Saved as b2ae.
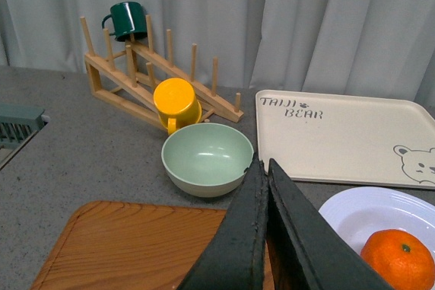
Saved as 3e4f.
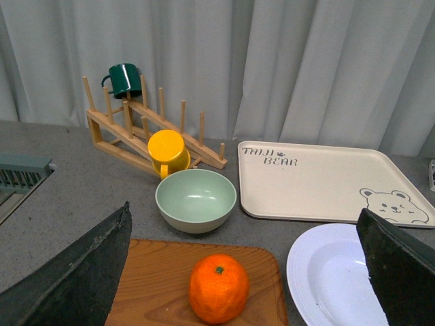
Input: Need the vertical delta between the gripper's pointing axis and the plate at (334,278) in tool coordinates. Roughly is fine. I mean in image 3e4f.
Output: 27 cm down
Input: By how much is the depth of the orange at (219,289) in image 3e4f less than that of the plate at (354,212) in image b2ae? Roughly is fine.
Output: 12 cm
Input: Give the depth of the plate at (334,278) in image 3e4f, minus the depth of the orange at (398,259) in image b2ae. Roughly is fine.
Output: 9 cm
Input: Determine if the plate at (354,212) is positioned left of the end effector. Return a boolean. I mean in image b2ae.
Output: False
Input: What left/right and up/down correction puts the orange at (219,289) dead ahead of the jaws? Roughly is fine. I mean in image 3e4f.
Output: 1 cm to the left, then 20 cm down
